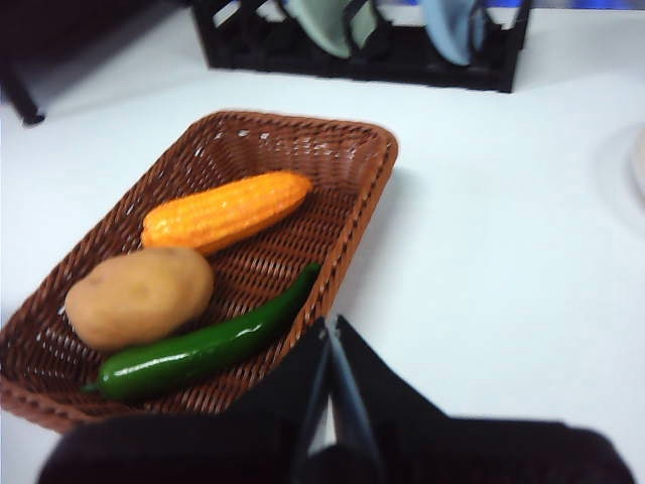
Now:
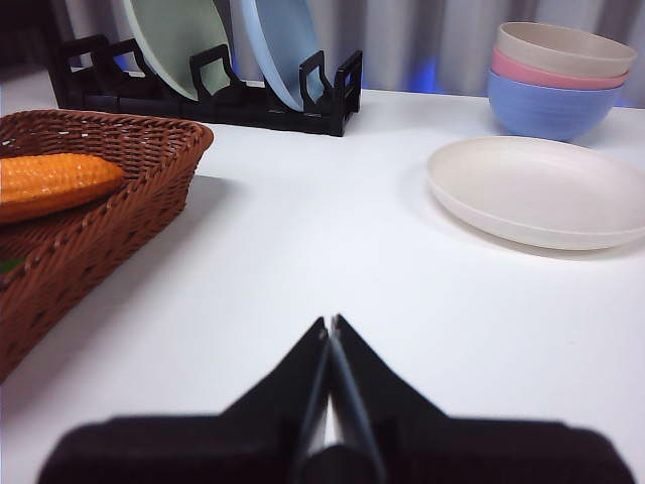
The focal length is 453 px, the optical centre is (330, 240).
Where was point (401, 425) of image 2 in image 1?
on the gripper
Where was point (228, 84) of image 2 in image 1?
[373, 27]
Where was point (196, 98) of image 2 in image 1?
[346, 55]
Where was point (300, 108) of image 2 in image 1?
[465, 61]
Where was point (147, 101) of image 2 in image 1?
[295, 59]
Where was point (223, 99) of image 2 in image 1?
[373, 51]
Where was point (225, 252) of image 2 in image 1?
[418, 271]
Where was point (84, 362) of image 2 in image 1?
hidden
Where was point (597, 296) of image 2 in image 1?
out of view
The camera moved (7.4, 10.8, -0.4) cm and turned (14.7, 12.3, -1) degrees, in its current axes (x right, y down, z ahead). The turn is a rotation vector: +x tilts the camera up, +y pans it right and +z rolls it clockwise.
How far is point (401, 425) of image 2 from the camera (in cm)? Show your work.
Match in image 1: it moves with the camera, so can't triangulate
Depth ≈ 5.8 cm
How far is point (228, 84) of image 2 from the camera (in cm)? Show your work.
Match in image 1: (373, 27)
Lens distortion: small
Corrected for the turn = (373, 27) rotated by (-14.7, -12.3, 1) degrees = (278, 156)
Disparity in y = 156 - 84 = 72 px
Pixels from centre = 156 - 240 = -84 px
Depth = (focal length × move down - pixels from centre × move ahead) / disparity = (453 × 10.8 - (-84) × (-0.4)) / 72 = (4892.4 - 33.6) / 72 = 4858.8 / 72 = 67.5 cm
